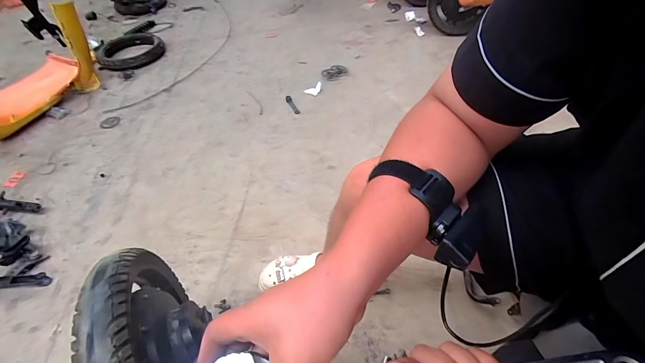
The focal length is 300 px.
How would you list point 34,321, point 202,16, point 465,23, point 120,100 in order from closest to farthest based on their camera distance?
point 34,321 < point 120,100 < point 465,23 < point 202,16

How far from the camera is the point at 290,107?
1.332 m

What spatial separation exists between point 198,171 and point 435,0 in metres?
1.513

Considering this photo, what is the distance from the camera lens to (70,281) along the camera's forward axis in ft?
2.784

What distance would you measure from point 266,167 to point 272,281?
46.1 centimetres

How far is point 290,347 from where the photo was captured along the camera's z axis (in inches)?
8.19

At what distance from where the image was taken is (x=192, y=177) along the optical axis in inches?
43.15

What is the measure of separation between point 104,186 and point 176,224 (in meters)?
0.368

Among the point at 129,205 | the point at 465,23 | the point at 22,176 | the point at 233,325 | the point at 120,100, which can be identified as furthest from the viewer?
the point at 465,23

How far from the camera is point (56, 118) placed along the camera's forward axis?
1.341 m

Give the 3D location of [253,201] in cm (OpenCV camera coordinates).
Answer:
(-23.6, 6.7, 102.4)

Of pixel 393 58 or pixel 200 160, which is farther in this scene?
pixel 393 58

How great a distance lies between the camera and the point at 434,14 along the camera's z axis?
1.665 metres

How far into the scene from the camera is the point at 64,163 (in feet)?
3.779

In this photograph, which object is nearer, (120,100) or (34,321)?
(34,321)

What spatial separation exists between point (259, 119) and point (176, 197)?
1.576 feet

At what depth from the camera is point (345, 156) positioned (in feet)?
3.788

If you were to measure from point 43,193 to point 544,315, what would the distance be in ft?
4.754

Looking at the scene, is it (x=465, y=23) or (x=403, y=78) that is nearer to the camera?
(x=403, y=78)

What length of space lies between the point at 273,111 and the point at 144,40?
3.397 ft

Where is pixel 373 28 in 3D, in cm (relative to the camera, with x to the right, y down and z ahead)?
(30.5, -92.0, 179.7)

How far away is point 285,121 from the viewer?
50.23 inches

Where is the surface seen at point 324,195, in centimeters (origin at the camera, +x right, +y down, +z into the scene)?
(0.5, 4.9, 103.9)
